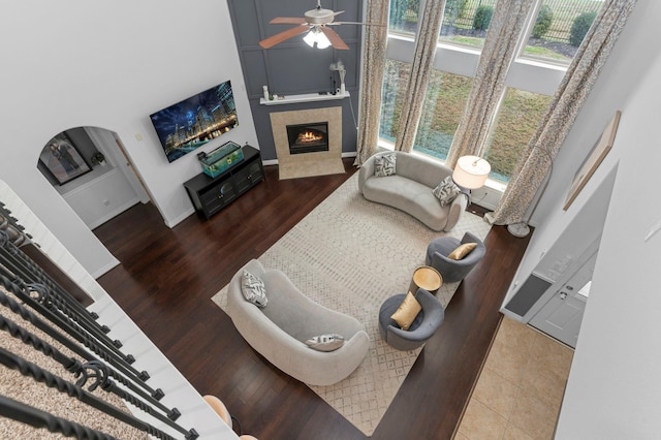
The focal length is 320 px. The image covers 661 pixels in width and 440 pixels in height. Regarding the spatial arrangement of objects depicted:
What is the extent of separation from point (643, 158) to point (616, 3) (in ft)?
9.76

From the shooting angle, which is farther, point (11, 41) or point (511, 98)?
point (511, 98)

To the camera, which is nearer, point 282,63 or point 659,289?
point 659,289

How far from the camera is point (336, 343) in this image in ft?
11.5

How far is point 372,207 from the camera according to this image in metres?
6.35

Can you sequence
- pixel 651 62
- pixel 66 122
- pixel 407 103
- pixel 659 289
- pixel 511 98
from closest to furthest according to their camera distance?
pixel 659 289 → pixel 651 62 → pixel 66 122 → pixel 511 98 → pixel 407 103

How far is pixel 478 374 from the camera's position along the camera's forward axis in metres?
4.10

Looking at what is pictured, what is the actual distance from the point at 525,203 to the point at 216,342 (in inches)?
213

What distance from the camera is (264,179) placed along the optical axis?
7066 millimetres

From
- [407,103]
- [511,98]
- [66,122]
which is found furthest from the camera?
[407,103]

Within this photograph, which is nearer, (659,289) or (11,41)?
(659,289)

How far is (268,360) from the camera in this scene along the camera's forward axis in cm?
429

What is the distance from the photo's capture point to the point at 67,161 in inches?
221

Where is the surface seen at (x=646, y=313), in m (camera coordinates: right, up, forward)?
(1.13, -0.34, 1.15)

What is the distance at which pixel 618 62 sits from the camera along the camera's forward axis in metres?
3.96

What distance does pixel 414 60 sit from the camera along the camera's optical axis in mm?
5551

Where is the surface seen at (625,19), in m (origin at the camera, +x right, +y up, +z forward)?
(3.40, 2.32, 3.70)

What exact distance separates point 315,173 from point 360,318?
3.65 m

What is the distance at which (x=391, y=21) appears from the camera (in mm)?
5719

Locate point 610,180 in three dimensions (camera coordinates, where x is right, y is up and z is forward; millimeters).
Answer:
(2522, 358, 2883)

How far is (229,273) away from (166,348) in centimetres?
140

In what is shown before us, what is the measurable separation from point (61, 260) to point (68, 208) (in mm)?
3775

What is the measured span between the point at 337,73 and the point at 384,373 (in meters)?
5.45
